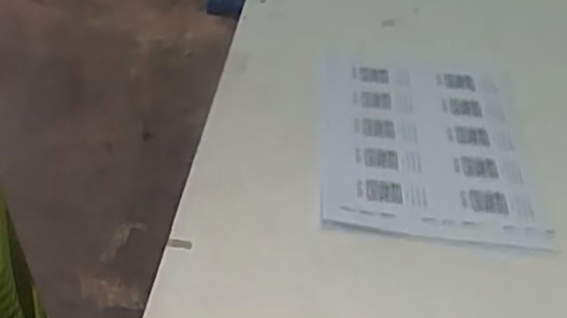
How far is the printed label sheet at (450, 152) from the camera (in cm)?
74.5
